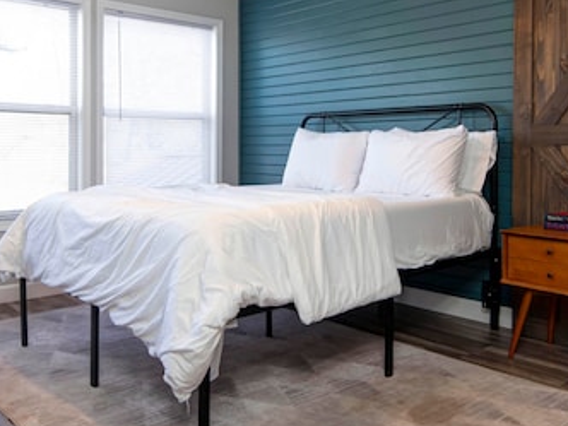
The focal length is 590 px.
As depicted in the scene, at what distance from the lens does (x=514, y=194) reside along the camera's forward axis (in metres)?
3.76

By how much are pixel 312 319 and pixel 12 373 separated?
62.5 inches

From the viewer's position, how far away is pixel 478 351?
3.47m

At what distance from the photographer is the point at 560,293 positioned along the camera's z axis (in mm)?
3055

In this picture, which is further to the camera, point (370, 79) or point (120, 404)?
point (370, 79)

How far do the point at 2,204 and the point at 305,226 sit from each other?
2.84m

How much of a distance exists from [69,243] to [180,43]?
2.99m

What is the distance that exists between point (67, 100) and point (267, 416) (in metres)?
3.16

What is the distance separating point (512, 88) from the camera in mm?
3769

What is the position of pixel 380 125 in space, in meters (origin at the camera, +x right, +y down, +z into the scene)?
(0.74, -0.68, 4.56)

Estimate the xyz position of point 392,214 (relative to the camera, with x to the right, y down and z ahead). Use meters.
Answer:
(0.56, 0.00, 3.10)

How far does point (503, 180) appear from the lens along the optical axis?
153 inches

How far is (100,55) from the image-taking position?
4.70m

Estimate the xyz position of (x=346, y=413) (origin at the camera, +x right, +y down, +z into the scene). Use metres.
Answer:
(0.26, 0.84, 2.63)

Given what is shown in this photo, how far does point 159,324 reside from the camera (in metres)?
2.26

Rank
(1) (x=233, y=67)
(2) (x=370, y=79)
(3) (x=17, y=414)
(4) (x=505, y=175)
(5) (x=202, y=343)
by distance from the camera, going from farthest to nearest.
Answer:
(1) (x=233, y=67) > (2) (x=370, y=79) > (4) (x=505, y=175) > (3) (x=17, y=414) > (5) (x=202, y=343)

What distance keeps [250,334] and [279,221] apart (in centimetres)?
141

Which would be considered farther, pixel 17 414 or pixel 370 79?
pixel 370 79

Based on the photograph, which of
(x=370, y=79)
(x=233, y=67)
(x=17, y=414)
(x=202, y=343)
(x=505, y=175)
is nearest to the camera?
(x=202, y=343)

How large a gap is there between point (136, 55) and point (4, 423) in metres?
3.37

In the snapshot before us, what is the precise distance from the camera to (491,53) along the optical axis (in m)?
3.86

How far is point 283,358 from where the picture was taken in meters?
3.28

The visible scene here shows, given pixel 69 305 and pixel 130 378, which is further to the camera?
pixel 69 305
